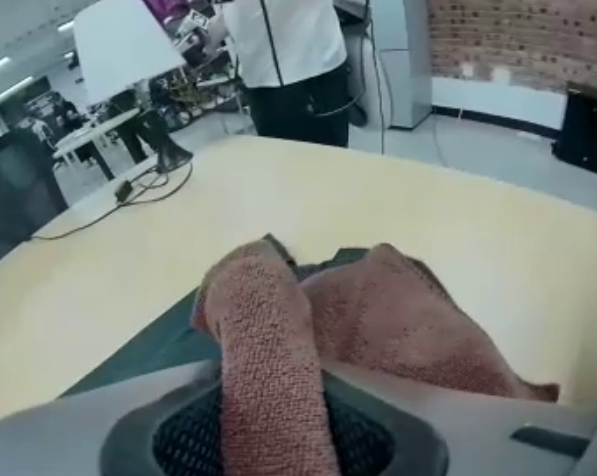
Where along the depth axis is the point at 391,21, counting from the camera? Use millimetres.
Looks like 1656 millimetres.
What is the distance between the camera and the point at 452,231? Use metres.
0.24 metres.
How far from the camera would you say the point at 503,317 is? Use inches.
Approximately 7 inches.
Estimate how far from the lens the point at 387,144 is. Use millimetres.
Somewhere near 2116 millimetres.
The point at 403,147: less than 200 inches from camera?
yes
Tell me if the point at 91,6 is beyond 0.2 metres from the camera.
yes
